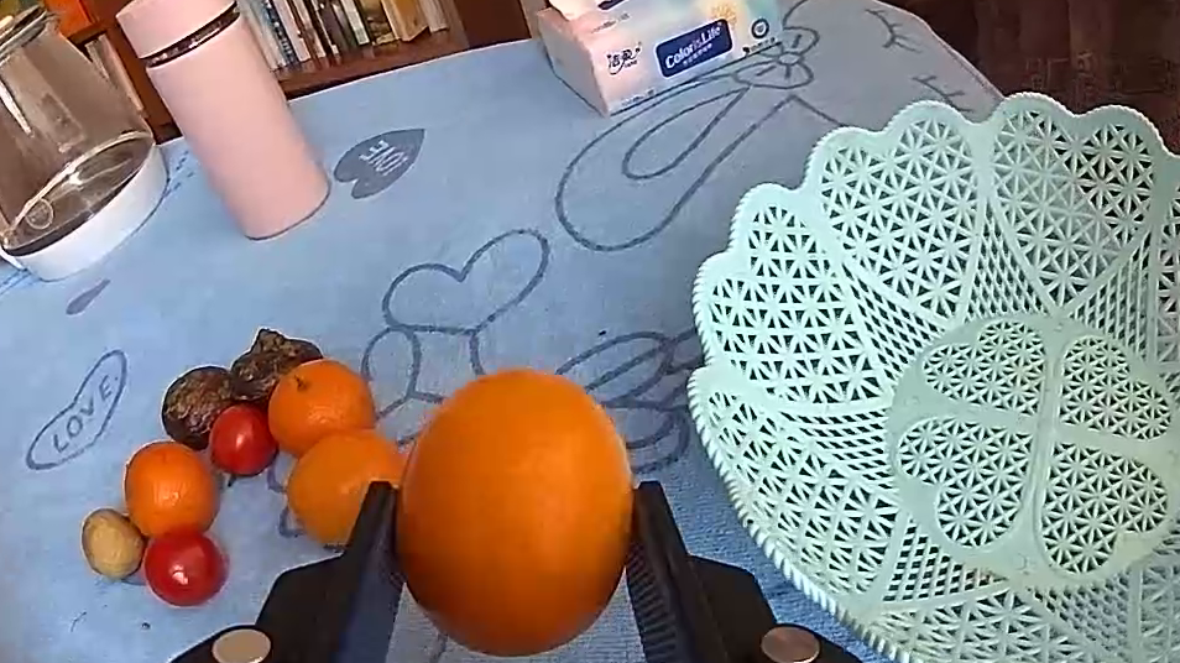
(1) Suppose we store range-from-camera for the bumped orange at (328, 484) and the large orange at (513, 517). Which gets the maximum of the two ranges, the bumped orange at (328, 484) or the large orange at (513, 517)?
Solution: the bumped orange
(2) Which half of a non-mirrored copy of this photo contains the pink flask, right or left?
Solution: left
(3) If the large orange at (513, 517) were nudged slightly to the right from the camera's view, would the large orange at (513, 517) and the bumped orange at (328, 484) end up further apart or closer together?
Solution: further apart
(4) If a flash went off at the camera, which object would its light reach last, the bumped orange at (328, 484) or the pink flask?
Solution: the pink flask
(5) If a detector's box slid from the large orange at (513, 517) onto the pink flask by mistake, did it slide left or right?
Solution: left
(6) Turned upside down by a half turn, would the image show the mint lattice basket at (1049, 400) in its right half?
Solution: no
